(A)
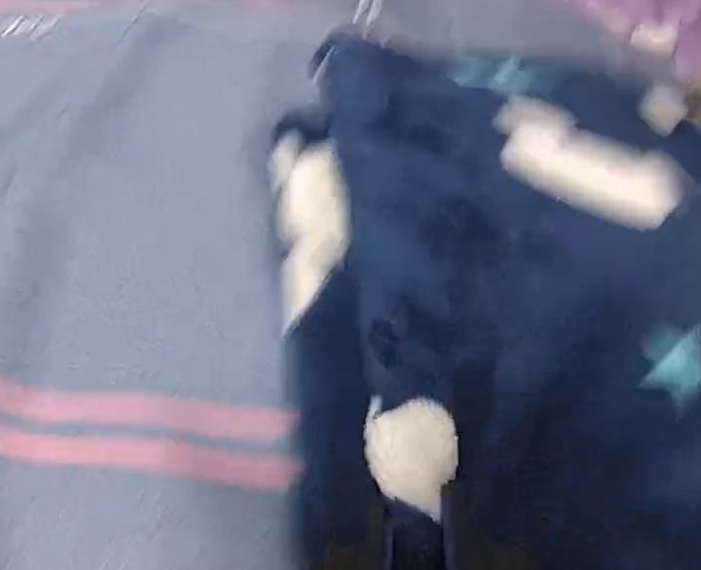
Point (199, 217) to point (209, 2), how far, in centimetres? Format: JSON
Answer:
{"result_cm": 22.9}
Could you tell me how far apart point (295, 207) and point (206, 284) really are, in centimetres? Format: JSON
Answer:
{"result_cm": 4.1}
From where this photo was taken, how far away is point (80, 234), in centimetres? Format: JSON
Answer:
{"result_cm": 20.3}
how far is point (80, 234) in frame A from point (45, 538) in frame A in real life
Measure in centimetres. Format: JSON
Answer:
{"result_cm": 11.0}
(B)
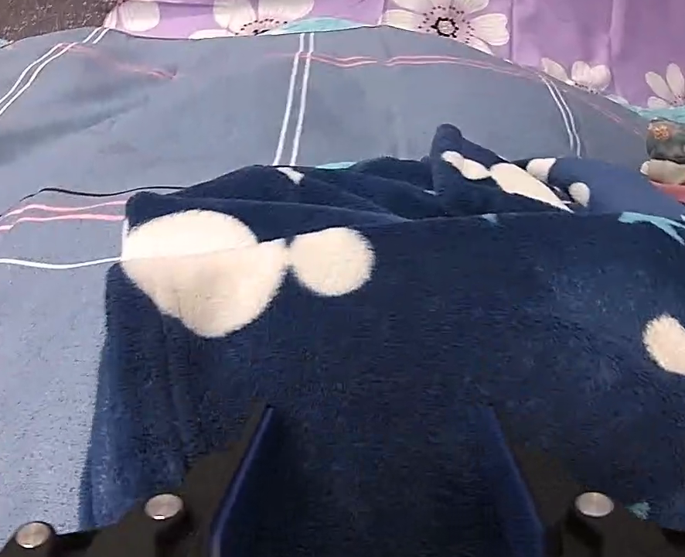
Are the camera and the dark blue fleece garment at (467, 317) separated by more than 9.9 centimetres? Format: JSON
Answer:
{"result": true}
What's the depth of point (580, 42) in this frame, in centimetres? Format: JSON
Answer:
{"result_cm": 80.0}
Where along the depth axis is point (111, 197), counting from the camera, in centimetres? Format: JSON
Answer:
{"result_cm": 26.1}
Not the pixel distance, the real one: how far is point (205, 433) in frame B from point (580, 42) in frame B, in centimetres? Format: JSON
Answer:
{"result_cm": 100.1}
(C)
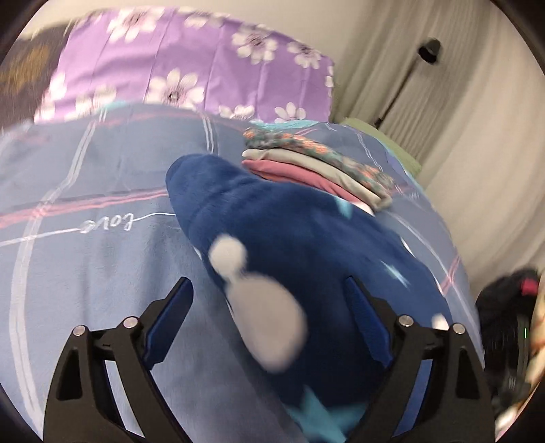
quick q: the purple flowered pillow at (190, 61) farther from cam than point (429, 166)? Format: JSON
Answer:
{"result": false}
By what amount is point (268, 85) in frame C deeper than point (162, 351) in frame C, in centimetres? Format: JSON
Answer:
{"result_cm": 78.8}
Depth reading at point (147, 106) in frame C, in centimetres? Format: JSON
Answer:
{"result_cm": 46.2}
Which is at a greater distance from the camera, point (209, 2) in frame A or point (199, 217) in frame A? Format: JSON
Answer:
{"result": "point (209, 2) in frame A"}
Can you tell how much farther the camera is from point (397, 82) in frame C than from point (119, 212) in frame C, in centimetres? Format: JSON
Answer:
{"result_cm": 71.4}
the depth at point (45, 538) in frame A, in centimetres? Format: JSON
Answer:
{"result_cm": 13.0}
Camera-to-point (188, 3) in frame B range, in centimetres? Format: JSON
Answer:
{"result_cm": 69.7}
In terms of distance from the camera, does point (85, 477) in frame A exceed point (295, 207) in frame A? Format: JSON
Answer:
{"result": false}
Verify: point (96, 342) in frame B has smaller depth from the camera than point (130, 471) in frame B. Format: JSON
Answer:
{"result": false}
